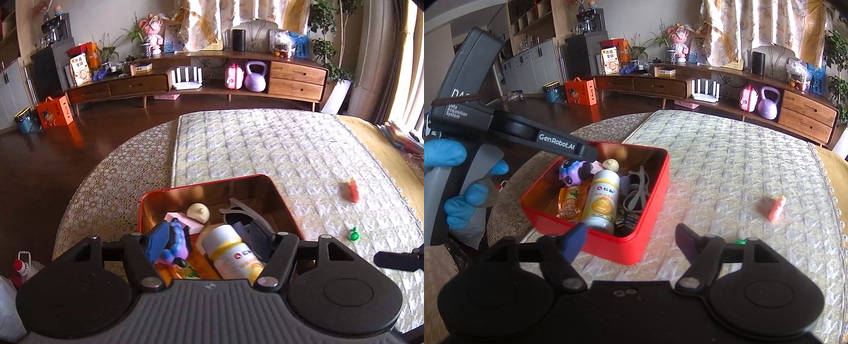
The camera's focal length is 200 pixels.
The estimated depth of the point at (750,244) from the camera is 3.0 inches.
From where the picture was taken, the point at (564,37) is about 84.4 inches away.
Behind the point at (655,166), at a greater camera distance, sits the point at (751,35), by 27.5 inches.
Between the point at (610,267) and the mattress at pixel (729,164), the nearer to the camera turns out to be the point at (610,267).
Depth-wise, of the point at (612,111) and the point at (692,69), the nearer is the point at (692,69).
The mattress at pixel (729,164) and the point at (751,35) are 60.6 inches apart.
